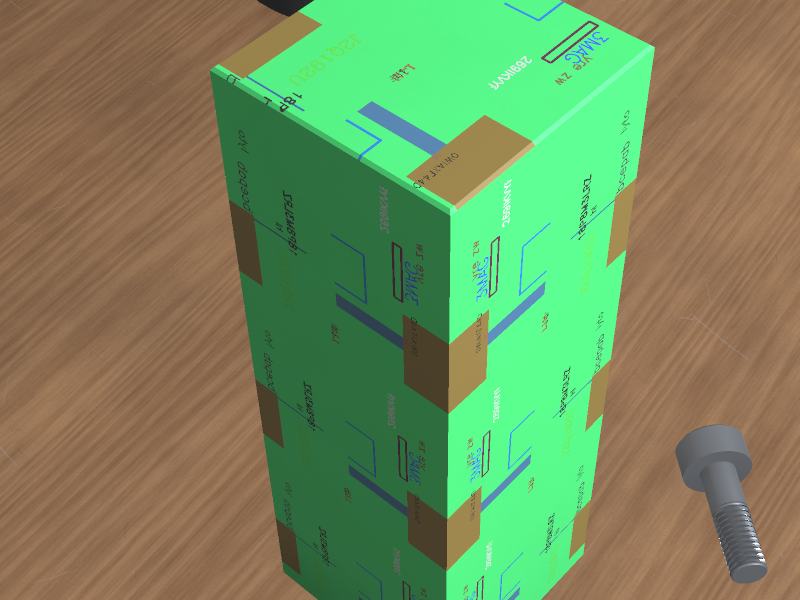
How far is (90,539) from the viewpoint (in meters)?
0.474

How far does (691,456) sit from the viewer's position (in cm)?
46.9

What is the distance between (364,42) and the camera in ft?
1.036

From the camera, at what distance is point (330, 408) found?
14.52 inches

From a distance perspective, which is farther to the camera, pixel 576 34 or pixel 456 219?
pixel 576 34

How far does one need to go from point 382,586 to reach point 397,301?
129mm

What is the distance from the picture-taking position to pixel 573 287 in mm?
347

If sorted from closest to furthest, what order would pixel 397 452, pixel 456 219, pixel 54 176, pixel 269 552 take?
pixel 456 219 < pixel 397 452 < pixel 269 552 < pixel 54 176

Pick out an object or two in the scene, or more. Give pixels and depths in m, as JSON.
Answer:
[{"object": "bolt", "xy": [720, 479], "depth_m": 0.465}]

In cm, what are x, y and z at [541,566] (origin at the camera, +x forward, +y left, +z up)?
(43.9, -4.3, -8.0)

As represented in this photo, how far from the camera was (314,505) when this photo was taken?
0.414 metres

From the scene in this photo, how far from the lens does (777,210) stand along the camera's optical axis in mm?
569

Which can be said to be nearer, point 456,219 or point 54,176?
point 456,219

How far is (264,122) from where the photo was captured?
0.309 metres

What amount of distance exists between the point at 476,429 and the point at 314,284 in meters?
0.052

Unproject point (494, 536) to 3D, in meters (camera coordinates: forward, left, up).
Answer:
(0.393, -0.026, -0.064)

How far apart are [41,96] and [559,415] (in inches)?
13.02
